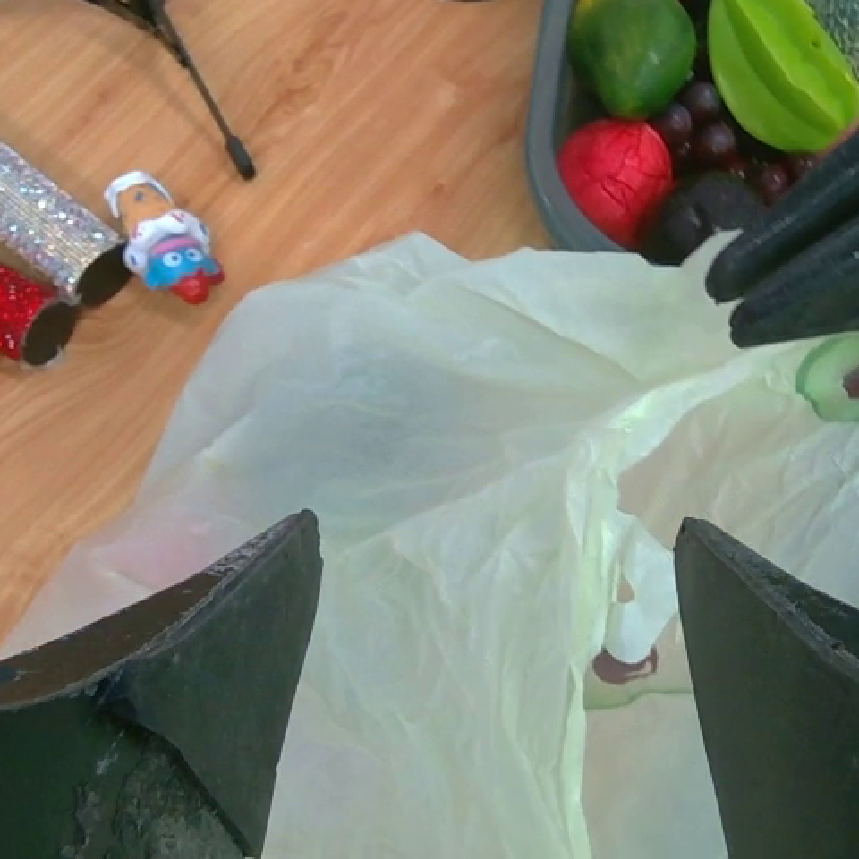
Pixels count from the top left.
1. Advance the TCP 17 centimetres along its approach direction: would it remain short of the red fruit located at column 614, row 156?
yes
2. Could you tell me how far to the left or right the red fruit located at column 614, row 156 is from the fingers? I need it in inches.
2 inches to the right
